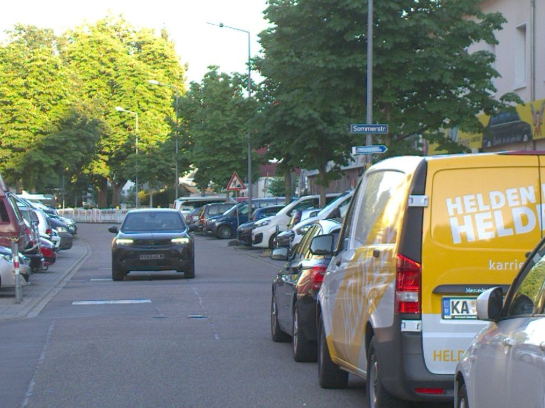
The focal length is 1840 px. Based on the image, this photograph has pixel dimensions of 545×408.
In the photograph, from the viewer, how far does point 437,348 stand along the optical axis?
1128 cm

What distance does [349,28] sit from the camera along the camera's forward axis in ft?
139

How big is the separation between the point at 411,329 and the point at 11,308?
16845 mm

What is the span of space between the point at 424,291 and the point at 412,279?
149 millimetres

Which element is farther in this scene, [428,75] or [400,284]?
[428,75]

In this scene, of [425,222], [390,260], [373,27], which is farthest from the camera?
[373,27]

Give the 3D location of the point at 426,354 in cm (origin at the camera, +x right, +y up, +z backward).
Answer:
(94, -92, -1134)

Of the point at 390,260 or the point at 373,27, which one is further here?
the point at 373,27

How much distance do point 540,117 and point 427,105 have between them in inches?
272

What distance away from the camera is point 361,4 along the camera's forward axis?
41.6 meters

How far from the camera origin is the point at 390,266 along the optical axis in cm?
1207

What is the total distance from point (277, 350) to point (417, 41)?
23139mm

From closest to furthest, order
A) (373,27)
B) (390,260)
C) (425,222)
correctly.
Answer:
(425,222) → (390,260) → (373,27)

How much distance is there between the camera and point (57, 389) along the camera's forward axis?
15286mm

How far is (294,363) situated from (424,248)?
6650 mm

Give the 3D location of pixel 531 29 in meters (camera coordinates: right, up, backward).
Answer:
(7.29, 4.90, -52.32)

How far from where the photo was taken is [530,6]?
52297 mm

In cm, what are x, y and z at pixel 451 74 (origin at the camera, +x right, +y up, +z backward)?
(401, 288, -4142)

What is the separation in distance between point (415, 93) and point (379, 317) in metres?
31.0

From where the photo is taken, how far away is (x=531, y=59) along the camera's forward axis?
52.2 metres

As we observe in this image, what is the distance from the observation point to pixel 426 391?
11.2 m

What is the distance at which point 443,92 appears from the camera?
43.0 m
